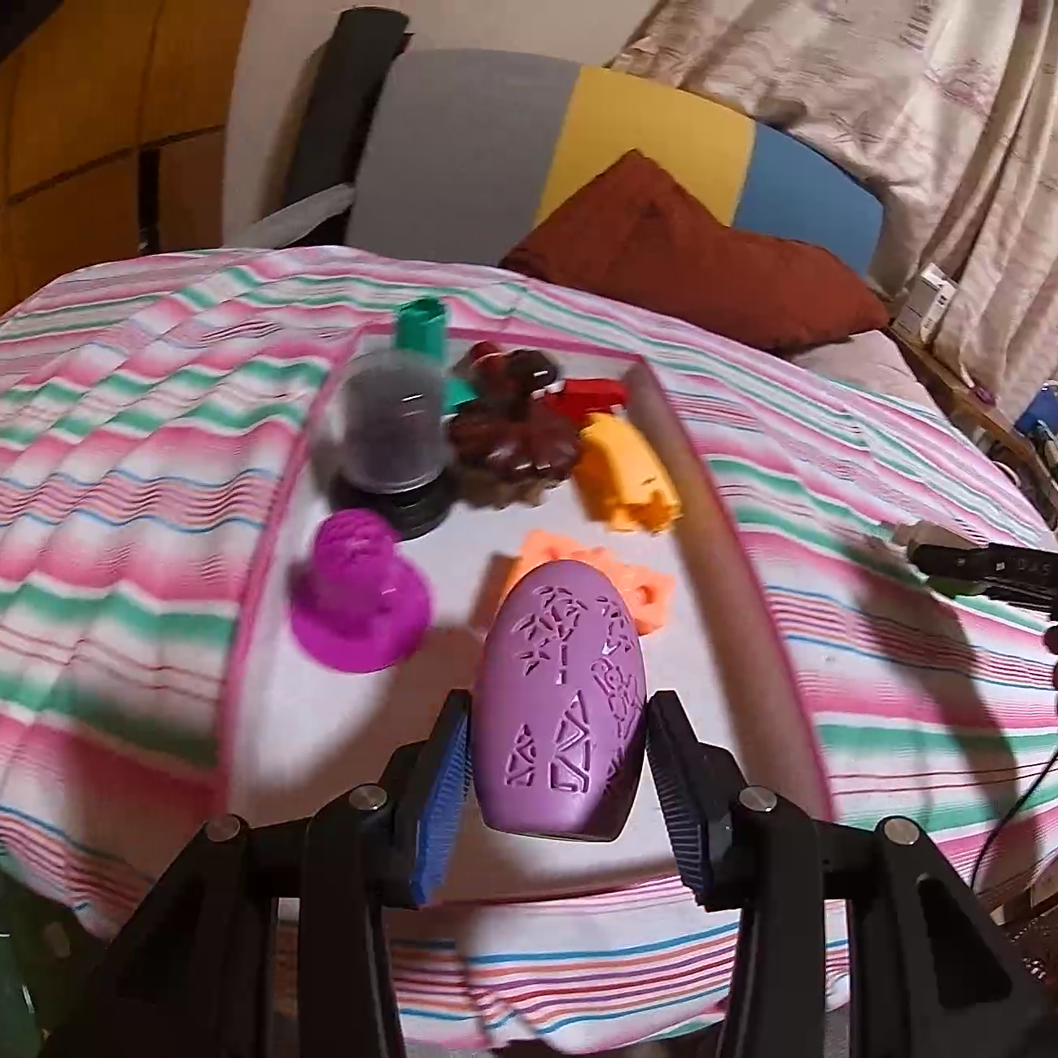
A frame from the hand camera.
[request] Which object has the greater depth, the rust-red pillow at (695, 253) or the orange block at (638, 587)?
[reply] the rust-red pillow
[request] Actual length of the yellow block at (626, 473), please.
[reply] 67 millimeters
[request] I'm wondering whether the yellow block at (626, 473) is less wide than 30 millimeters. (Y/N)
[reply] N
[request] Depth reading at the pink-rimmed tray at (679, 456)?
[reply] 260 millimeters
